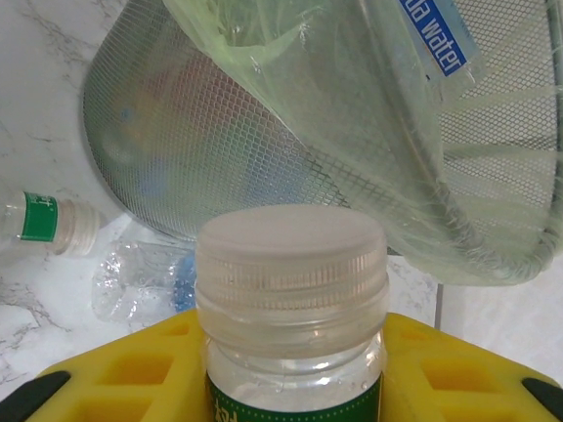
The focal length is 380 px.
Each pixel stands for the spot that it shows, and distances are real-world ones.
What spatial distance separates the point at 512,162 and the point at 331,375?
0.254m

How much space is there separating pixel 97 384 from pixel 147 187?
21.5 centimetres

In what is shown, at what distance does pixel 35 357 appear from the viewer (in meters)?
0.278

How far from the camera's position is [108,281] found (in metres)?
0.316

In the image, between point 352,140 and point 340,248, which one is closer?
point 340,248

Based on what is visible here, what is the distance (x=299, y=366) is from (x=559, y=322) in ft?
2.354

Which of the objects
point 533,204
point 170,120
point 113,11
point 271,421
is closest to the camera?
point 271,421

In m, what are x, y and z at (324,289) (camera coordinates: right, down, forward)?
(0.007, 0.013, 0.064)

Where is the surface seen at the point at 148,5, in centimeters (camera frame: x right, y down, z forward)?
(-7.2, -11.1, 20.8)

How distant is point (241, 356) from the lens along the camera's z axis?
0.066 m

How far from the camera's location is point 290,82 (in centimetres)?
11.1

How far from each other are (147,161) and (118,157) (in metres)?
0.041

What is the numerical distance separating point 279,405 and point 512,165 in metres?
0.261

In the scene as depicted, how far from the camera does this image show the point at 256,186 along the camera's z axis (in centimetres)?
18.1

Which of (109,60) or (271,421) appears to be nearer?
(271,421)

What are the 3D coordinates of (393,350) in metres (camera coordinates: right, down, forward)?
(0.022, 0.027, 0.073)

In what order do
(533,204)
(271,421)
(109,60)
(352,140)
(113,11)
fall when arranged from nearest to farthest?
1. (271,421)
2. (352,140)
3. (533,204)
4. (109,60)
5. (113,11)

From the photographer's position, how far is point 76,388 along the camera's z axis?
61 millimetres

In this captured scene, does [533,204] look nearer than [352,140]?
No

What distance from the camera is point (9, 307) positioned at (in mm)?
270

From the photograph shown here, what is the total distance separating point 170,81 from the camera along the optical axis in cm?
18.6

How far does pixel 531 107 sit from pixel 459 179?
6.8 centimetres

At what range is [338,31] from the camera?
96mm
